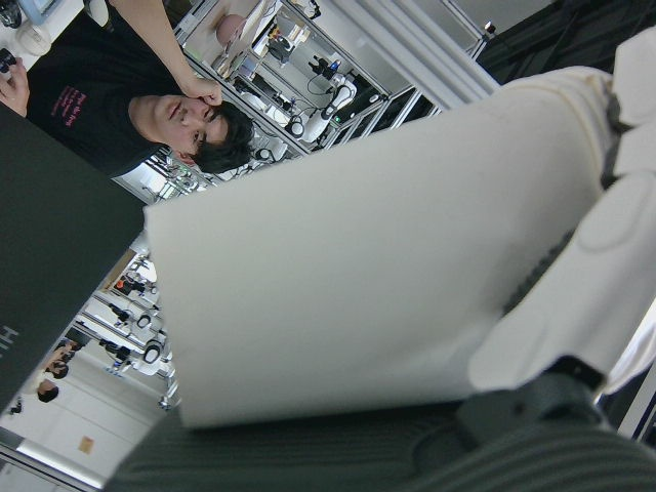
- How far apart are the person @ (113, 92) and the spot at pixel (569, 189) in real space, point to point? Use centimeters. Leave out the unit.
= 129.5
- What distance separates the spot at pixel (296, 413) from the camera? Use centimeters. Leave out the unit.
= 9.9
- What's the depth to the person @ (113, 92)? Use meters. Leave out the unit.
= 1.187
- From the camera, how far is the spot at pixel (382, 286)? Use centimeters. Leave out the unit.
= 9.3
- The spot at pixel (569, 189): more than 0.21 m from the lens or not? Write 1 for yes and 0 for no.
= 0
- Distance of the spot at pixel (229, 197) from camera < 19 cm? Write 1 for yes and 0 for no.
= 1
